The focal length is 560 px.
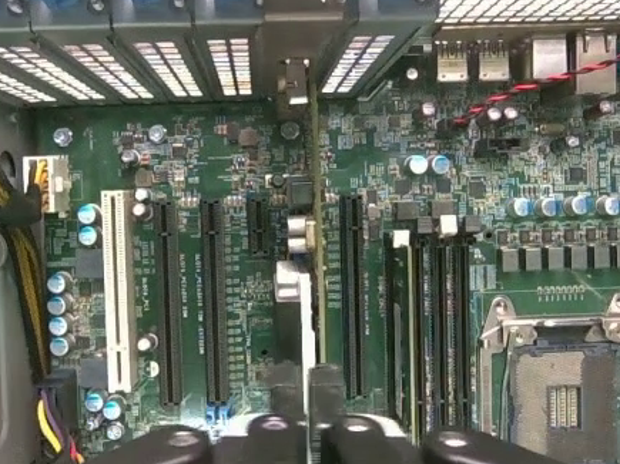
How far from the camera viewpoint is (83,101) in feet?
0.761

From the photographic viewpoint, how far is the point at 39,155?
9.57 inches

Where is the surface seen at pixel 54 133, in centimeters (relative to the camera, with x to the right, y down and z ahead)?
(-11.4, -4.4, 24.2)

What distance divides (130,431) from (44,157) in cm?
12.8

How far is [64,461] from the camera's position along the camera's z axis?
0.664ft

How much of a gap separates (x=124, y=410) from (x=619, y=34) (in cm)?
26.5

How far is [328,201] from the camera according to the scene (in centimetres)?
25.3

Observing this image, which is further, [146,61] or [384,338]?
[384,338]

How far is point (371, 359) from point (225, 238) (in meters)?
0.086

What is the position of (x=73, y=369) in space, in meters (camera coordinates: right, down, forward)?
(-0.106, 0.061, 0.246)

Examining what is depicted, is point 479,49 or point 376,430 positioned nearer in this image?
point 376,430

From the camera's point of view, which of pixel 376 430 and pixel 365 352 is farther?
pixel 365 352

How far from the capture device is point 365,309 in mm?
257

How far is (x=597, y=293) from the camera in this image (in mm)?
266

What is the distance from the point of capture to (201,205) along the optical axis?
0.795 feet

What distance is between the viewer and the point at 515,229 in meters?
0.261

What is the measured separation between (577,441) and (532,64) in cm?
17.2

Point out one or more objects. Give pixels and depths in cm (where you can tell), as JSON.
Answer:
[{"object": "motherboard", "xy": [530, 148], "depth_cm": 26.0}, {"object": "gpu", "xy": [304, 291]}, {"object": "CPU socket", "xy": [555, 394], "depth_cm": 26.5}]
